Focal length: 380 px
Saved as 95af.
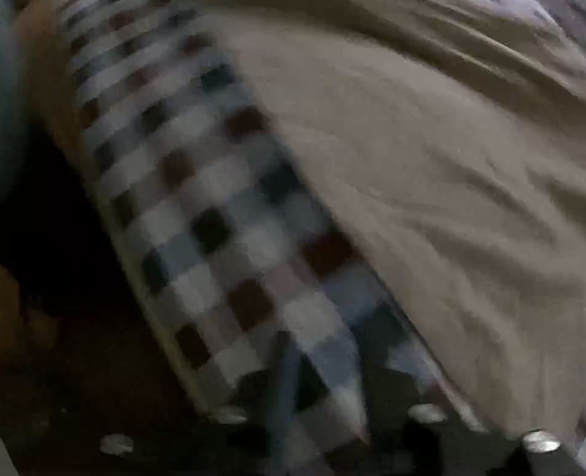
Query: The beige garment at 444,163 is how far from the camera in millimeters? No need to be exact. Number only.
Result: 252
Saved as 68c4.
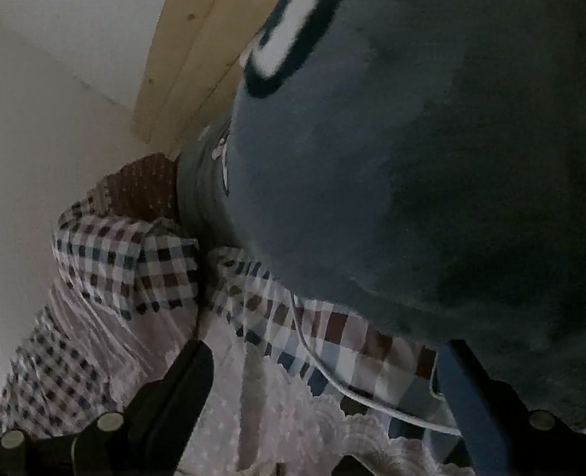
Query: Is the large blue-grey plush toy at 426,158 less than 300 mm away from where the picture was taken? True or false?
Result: True
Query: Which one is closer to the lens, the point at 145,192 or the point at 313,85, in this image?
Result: point at 313,85
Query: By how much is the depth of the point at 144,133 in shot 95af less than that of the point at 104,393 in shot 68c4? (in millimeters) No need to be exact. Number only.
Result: 482
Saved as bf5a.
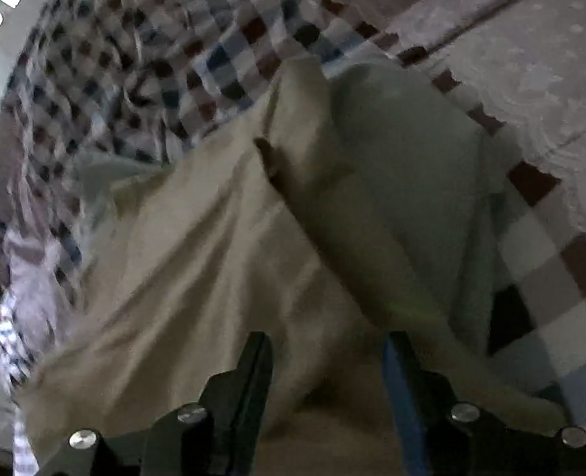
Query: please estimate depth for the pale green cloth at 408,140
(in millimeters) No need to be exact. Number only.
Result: 156
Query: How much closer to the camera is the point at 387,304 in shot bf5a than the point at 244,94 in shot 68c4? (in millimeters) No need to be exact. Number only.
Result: 96
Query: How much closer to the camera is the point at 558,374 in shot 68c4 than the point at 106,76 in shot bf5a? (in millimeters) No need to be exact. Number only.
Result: 369
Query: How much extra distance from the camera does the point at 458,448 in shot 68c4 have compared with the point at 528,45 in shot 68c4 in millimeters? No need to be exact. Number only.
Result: 51
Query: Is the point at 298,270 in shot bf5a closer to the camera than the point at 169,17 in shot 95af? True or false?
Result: True
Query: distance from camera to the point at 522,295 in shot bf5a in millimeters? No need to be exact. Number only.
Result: 138
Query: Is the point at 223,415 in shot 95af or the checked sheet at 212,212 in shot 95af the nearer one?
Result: point at 223,415 in shot 95af
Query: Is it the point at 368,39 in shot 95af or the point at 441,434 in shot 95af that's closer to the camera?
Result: point at 441,434 in shot 95af
